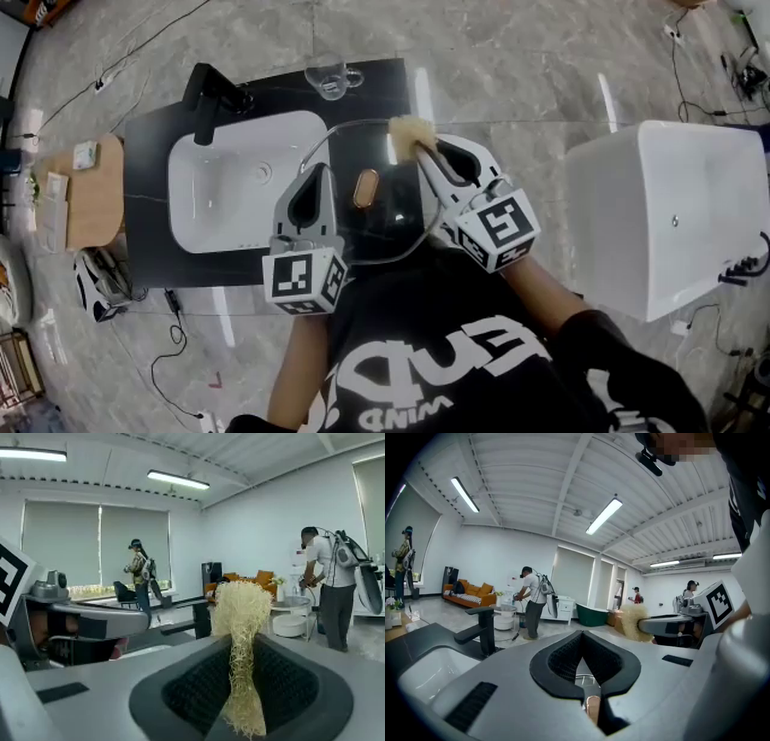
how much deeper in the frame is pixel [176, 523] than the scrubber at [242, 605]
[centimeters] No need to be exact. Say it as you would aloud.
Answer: Four hundred forty-four centimetres
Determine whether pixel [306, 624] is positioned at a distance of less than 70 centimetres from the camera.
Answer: No
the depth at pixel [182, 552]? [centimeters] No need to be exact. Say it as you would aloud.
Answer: Four hundred seventy-one centimetres
